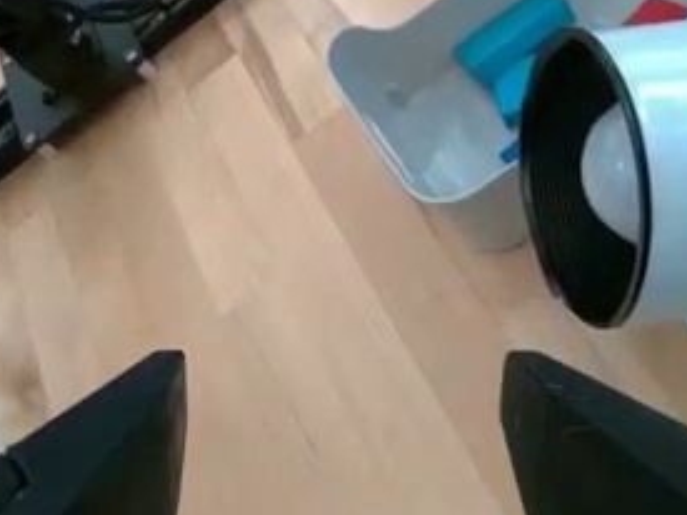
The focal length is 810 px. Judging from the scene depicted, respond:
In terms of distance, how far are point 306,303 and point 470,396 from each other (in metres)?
0.117

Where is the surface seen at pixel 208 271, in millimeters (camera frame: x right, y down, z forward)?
(-90, 9, 531)

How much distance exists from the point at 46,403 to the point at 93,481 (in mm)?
519

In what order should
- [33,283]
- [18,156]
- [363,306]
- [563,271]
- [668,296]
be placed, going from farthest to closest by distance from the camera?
1. [18,156]
2. [33,283]
3. [363,306]
4. [563,271]
5. [668,296]

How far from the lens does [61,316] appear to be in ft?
1.878

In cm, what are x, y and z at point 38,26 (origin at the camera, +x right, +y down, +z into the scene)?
(-22.9, -17.3, 58.9)

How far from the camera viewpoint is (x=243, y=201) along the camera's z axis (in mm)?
541

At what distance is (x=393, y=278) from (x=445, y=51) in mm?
139

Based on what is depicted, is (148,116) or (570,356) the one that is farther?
(148,116)

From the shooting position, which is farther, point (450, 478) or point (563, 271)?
point (450, 478)

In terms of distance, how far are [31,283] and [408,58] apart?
329 mm

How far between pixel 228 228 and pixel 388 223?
0.115 metres

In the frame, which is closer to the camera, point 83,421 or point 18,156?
point 83,421

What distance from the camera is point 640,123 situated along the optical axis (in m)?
0.248

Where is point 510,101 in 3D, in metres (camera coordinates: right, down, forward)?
(0.093, -0.089, 0.468)

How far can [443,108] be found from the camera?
492mm

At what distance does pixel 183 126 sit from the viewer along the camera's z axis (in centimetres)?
59.4

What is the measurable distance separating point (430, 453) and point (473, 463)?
2.3 centimetres

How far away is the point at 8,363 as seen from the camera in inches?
22.66

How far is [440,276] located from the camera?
458mm

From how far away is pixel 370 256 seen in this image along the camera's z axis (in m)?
0.482

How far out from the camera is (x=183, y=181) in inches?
22.52

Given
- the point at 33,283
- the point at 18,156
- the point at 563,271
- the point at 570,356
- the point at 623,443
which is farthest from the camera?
the point at 18,156
